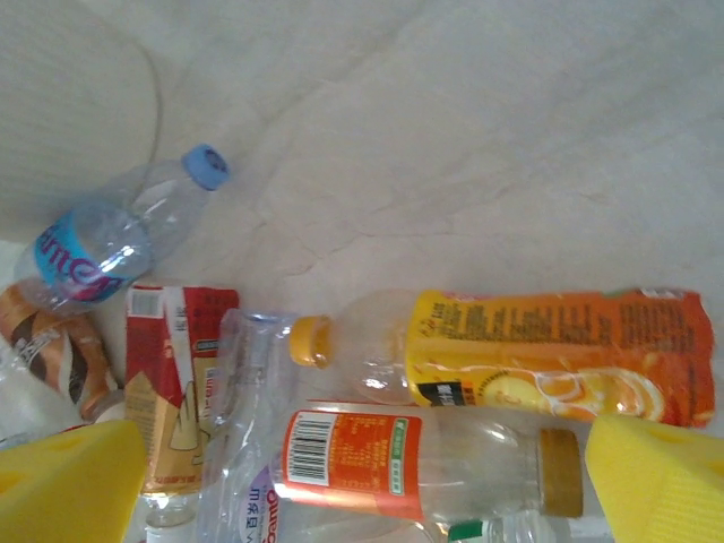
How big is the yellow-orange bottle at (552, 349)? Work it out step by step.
Actual span: about 19.7 cm
Edges: (291, 334), (709, 359)
Span in pixels = sqrt((709 - 291)^2 + (359 - 334)^2) = 419 px
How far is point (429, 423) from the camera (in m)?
0.227
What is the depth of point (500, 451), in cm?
22.0
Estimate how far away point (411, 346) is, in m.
0.213
